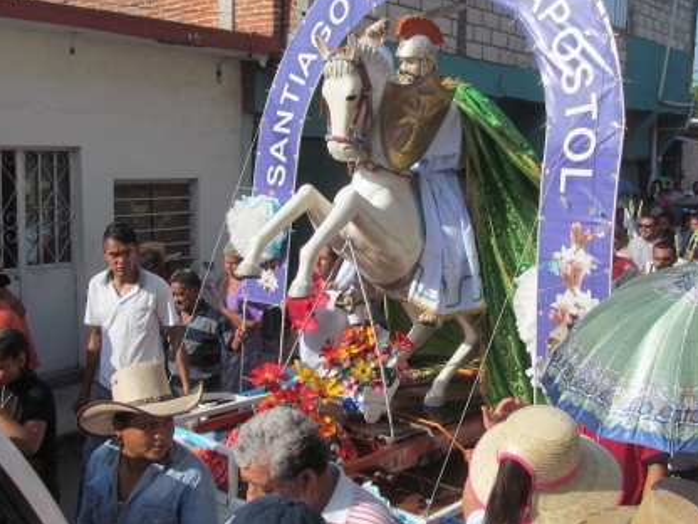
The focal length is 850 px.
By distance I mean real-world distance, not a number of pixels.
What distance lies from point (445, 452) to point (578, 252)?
1.35 metres

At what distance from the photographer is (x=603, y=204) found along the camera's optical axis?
3.97 metres

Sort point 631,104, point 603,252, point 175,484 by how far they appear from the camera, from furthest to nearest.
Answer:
point 631,104 > point 603,252 > point 175,484

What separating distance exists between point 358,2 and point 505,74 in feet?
22.0

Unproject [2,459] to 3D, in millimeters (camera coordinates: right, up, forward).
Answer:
(-838, -478, 2118)

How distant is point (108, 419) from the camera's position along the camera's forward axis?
286 cm

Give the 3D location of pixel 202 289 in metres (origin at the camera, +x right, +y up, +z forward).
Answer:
(-1.01, -0.19, 5.94)

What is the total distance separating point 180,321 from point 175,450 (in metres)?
2.61

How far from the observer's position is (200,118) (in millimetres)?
8895

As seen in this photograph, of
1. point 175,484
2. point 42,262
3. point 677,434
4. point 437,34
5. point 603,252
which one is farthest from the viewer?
point 42,262

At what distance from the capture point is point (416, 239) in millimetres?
4892

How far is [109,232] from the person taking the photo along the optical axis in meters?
4.85

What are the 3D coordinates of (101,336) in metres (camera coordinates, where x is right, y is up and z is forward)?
(-1.40, -0.42, 4.92)

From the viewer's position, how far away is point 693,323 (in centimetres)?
238

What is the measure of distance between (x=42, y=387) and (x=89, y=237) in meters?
4.70

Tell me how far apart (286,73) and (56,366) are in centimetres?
361

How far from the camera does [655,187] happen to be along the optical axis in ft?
55.7

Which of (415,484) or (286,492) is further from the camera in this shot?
(415,484)

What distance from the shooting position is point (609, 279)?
13.2ft

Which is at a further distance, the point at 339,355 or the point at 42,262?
the point at 42,262

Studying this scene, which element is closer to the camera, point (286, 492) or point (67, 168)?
point (286, 492)

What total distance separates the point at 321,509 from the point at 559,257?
7.51ft

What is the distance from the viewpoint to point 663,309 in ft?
8.12
